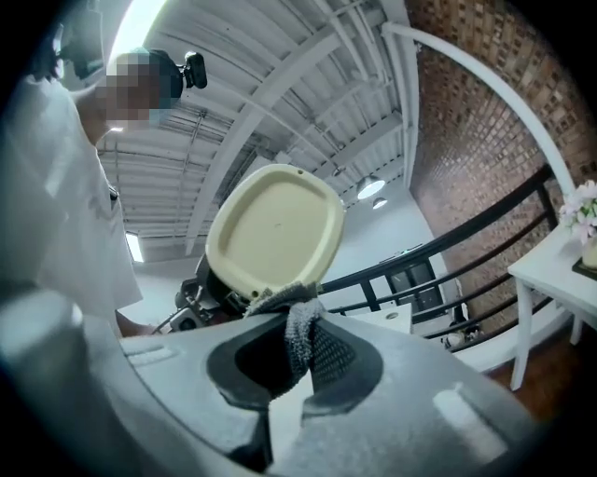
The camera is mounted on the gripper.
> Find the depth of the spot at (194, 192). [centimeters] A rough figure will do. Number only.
204
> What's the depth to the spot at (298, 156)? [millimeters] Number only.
2324
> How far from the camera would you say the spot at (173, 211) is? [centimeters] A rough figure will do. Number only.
215
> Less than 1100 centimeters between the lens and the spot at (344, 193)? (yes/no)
Yes.
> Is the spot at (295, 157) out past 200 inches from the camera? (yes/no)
No.
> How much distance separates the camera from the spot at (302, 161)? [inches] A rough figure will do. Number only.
98
